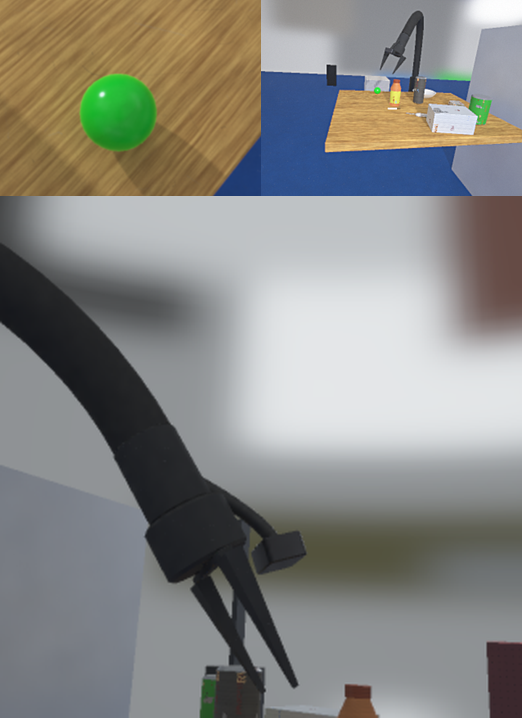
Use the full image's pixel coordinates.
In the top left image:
1. What's nearer the camera in this picture, the ball @ (117, 112) or the spot at pixel (208, 166)?
Depth-wise, of the ball @ (117, 112) and the spot at pixel (208, 166), the nearer is the ball @ (117, 112).
2. What is the distance between the camera and the spot at pixel (22, 175)? A rough figure will do.
Seen from the camera, the spot at pixel (22, 175) lies at a depth of 0.22 m.
3. Depth to the spot at pixel (148, 126), please. A rough figure will do.
The spot at pixel (148, 126) appears at a camera distance of 0.20 m.
4. Checking: how far is the spot at pixel (75, 7) from my camera right now? A rough figure will do.
As far as I can tell, the spot at pixel (75, 7) is 0.25 m from the camera.
5. Find the real distance, not the image one, between the ball @ (117, 112) and the spot at pixel (75, 7). A rough figure will do.
The vector from the ball @ (117, 112) to the spot at pixel (75, 7) has a length of 0.09 m.
6. I'd like the distance from the camera to the spot at pixel (233, 130). A rough figure will do.
The spot at pixel (233, 130) appears at a camera distance of 0.24 m.
